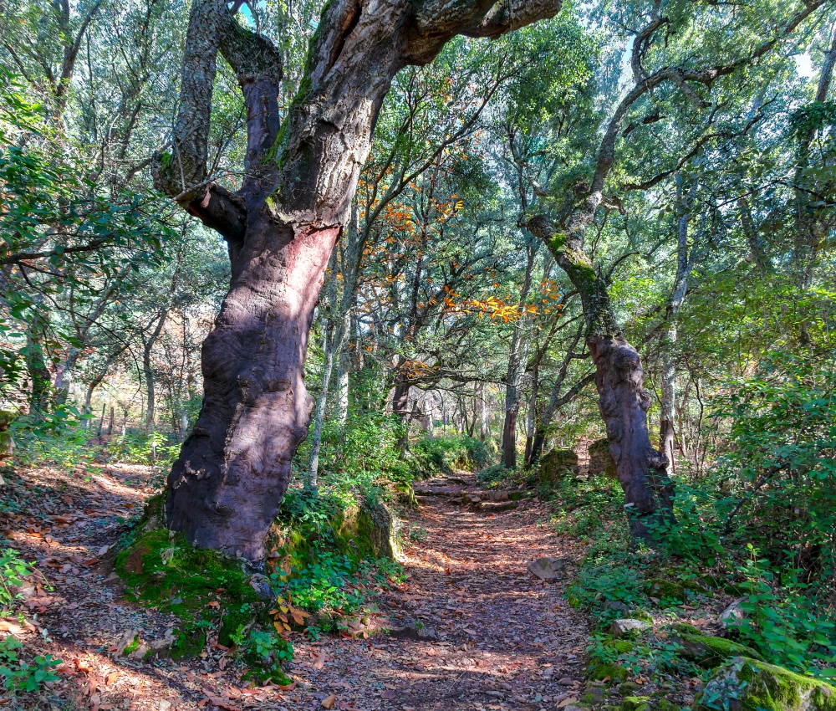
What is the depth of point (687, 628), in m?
3.641
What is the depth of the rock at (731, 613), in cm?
383.4
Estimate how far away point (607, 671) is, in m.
3.488
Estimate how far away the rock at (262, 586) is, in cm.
390.0
